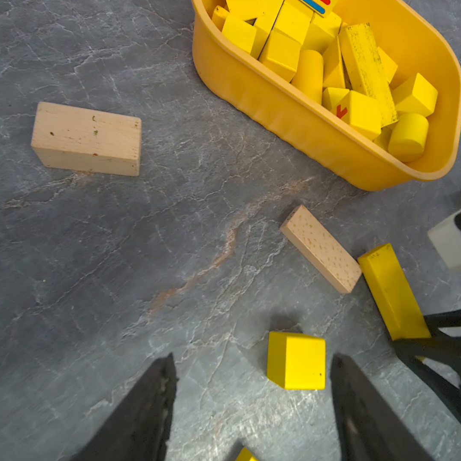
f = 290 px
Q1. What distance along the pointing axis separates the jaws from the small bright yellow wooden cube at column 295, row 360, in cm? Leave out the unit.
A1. 6.6

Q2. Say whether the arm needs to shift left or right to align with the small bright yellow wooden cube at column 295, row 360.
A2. right

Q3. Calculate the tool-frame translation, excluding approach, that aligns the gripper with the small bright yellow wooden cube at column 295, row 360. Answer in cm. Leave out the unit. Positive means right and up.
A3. [3.2, -8.0]

